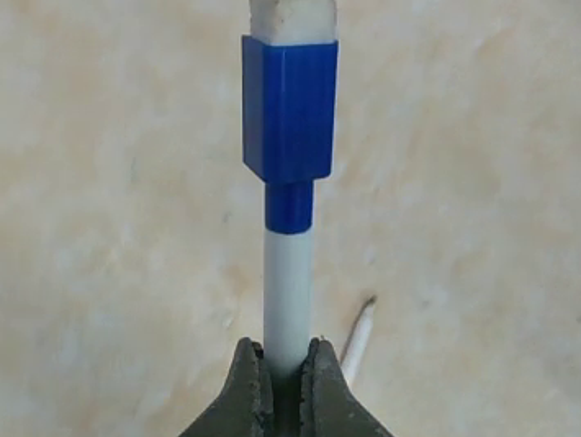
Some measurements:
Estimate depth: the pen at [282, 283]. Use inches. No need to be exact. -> around 5 inches
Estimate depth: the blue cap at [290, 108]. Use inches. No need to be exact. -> around 4 inches
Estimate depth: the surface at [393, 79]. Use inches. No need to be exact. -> around 18 inches
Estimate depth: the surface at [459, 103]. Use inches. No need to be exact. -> around 18 inches
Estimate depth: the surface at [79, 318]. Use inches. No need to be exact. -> around 13 inches
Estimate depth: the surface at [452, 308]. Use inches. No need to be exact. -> around 16 inches
